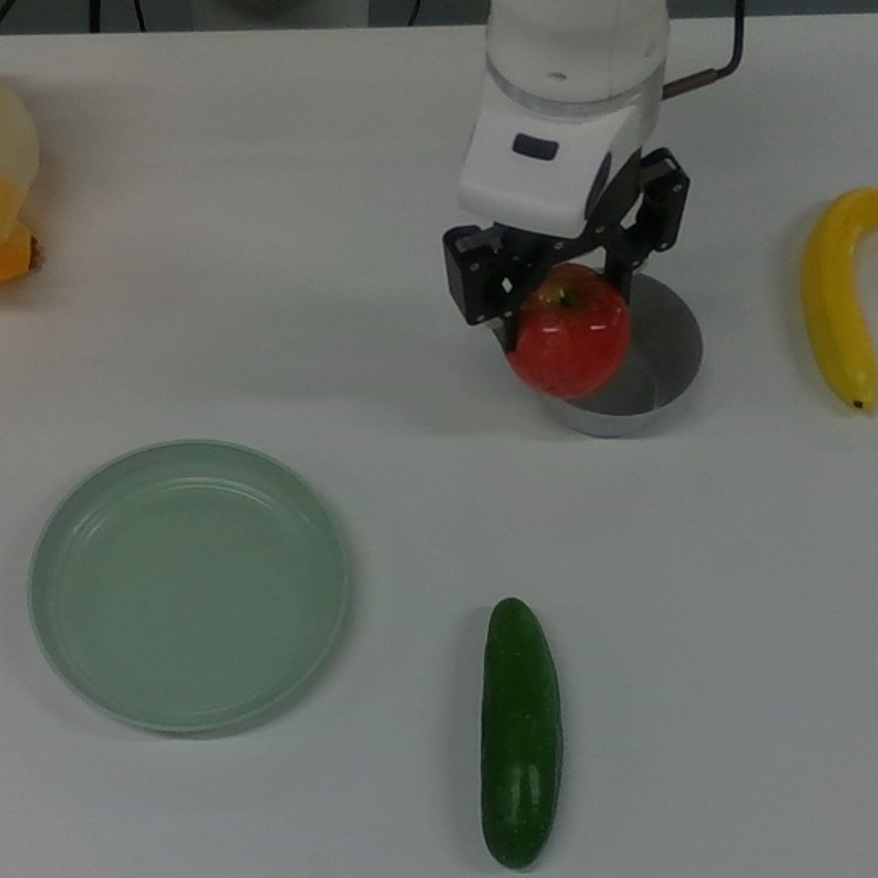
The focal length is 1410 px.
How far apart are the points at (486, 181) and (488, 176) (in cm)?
0.2
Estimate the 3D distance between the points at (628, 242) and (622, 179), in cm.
8.4
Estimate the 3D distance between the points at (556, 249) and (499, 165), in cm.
12.3
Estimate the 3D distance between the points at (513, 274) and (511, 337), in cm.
5.5
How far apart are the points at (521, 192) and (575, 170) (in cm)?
2.7
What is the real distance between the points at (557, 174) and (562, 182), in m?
0.005
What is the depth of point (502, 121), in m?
0.675
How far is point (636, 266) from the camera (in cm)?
84.3
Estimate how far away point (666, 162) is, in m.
0.796
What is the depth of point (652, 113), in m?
0.698
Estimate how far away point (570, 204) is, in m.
0.662
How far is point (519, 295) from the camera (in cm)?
82.0
